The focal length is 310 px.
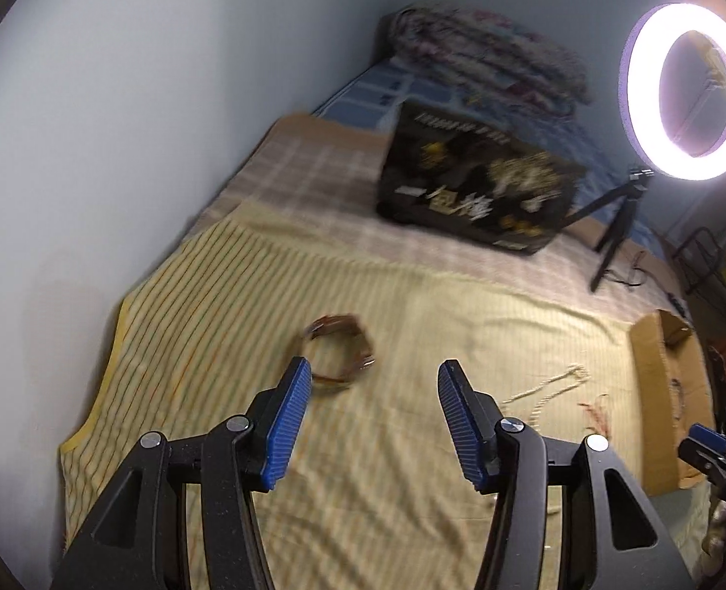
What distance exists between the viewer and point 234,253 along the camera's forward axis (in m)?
0.281

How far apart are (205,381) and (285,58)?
1.461 feet

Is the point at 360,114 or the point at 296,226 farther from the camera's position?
the point at 360,114

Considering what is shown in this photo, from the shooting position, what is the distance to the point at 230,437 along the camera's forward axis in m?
0.065

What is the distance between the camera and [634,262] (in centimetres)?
43.8

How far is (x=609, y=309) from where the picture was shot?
0.348 m

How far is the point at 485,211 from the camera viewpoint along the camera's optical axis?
0.326 meters

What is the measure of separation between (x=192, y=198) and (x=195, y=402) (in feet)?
0.730

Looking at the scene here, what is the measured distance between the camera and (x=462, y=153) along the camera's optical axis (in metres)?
0.279

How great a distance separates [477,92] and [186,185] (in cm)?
98.3

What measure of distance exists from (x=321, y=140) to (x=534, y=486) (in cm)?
47.9

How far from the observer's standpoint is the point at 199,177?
0.295m

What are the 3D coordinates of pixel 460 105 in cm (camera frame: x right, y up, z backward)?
(26.9, 52.6, -70.2)

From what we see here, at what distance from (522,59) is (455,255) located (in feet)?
2.904

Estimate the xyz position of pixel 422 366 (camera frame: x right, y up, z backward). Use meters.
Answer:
(0.052, -0.062, -0.258)

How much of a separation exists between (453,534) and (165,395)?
0.256 m

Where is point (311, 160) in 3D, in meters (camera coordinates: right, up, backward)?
(-0.072, 0.187, -0.395)

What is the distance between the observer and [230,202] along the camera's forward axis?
319 millimetres

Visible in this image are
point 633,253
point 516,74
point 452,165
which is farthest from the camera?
point 516,74

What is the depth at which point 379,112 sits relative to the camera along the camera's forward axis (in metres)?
0.577

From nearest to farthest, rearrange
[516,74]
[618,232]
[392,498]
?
[392,498]
[618,232]
[516,74]

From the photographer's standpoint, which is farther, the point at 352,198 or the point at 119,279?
the point at 352,198

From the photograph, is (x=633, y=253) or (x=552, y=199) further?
(x=633, y=253)
